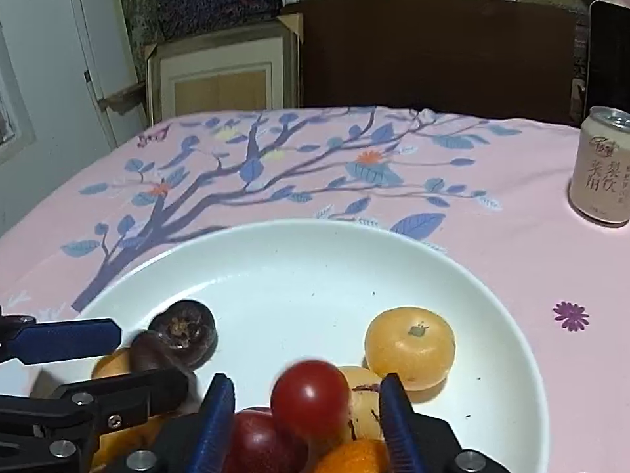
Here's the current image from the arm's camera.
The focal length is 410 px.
Side to side, the width of the glossy red tomato seen at (311, 393) is about 28 mm.
As the crow flies, the glossy red tomato seen at (311, 393) to the white plate seen at (289, 292) is 124 mm.
